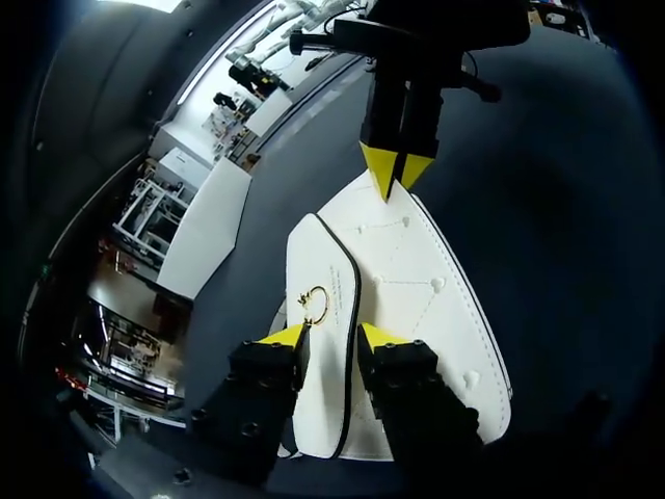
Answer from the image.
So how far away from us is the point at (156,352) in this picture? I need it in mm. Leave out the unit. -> 2734
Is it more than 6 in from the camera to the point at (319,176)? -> Yes
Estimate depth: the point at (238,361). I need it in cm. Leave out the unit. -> 7.3
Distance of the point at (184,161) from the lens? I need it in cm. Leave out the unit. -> 401.7
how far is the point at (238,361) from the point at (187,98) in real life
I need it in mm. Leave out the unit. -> 6471
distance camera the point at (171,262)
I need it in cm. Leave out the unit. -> 49.3
